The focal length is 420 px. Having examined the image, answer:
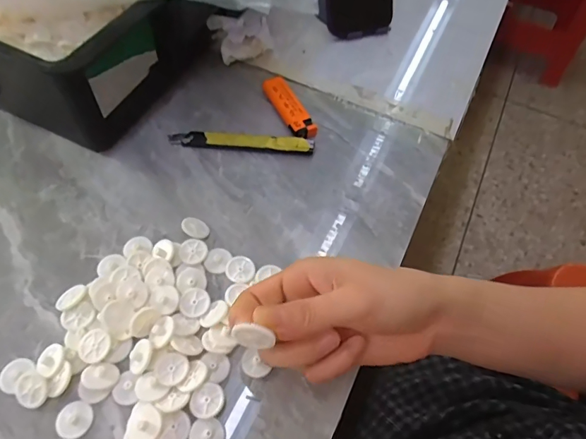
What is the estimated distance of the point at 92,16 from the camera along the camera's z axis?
0.41m

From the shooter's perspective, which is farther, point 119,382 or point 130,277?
point 130,277

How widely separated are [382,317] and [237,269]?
129 mm

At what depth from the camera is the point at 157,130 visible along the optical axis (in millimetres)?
408

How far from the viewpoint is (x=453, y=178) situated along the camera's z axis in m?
1.44

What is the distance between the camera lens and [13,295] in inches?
12.13

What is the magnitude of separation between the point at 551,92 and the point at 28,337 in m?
1.99

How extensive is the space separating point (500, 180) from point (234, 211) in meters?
1.32

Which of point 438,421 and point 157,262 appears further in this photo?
point 438,421

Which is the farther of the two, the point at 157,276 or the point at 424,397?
the point at 424,397

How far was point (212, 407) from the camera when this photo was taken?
26.8 cm

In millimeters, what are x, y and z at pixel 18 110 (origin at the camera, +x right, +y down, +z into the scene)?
(-261, -103, 402)

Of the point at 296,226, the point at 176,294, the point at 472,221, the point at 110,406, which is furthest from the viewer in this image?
the point at 472,221

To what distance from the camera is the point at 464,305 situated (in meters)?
0.26

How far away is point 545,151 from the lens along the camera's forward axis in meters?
1.51

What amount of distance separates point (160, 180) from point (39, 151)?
0.12 metres

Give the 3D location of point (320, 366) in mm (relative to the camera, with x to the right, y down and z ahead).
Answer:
(16, 85, 246)

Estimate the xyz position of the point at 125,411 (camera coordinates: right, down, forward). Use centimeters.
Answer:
(-10.7, 12.2, 27.0)

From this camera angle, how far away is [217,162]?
389mm

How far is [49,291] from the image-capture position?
312 millimetres

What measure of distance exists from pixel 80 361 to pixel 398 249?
0.24 meters

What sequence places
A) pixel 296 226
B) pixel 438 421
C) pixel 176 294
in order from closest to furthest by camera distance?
pixel 176 294 < pixel 296 226 < pixel 438 421

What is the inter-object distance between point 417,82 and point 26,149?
39.6 centimetres
